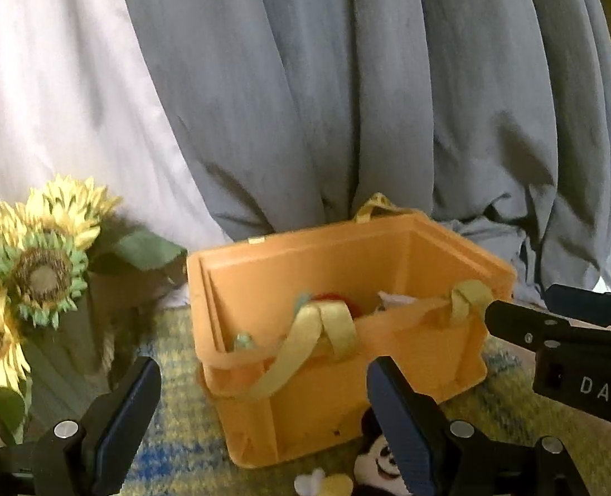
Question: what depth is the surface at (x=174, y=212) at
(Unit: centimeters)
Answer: Roughly 40.8 cm

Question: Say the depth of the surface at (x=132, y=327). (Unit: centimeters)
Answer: Roughly 39.8 cm

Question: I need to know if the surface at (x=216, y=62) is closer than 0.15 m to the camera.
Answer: No

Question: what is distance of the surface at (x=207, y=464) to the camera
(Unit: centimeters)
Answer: Roughly 26.0 cm

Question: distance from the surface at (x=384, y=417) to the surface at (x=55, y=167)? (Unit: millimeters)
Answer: Roughly 401 mm

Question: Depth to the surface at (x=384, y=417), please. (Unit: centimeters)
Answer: Roughly 9.1 cm

